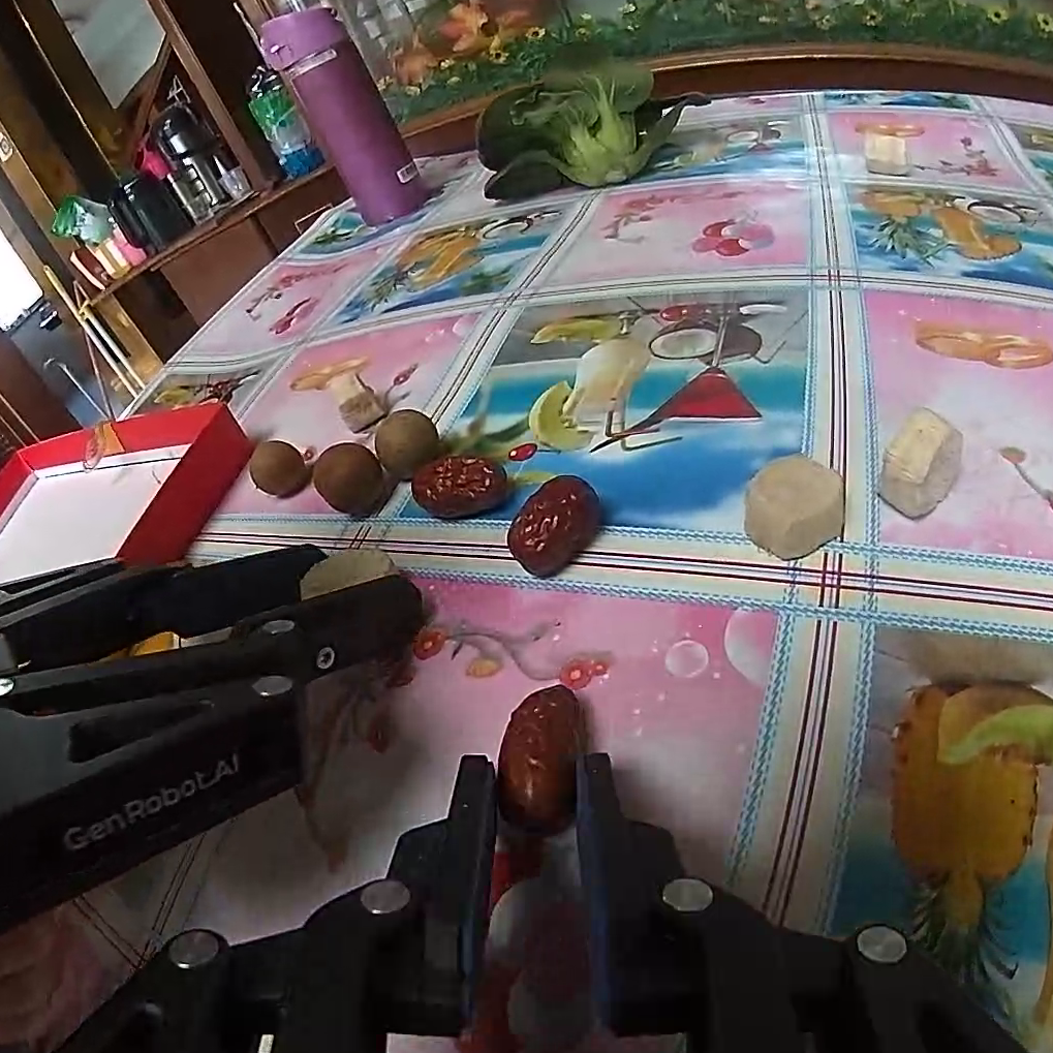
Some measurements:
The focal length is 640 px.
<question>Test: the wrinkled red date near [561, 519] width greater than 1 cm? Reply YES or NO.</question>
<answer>YES.</answer>
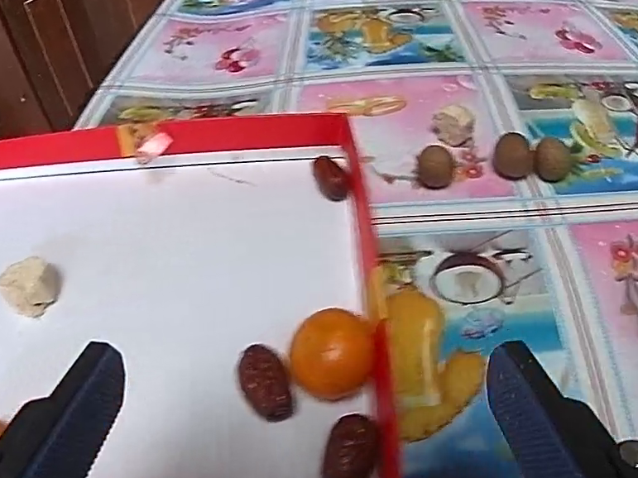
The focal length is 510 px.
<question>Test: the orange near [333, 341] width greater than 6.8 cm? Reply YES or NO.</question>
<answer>NO.</answer>
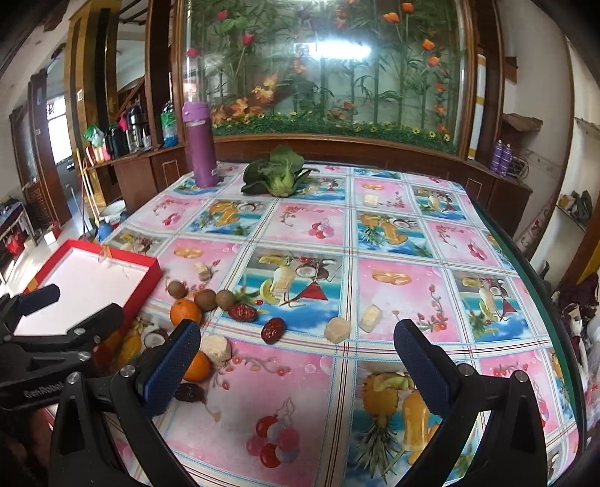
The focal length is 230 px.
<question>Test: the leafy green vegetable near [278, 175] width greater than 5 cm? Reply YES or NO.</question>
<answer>YES.</answer>
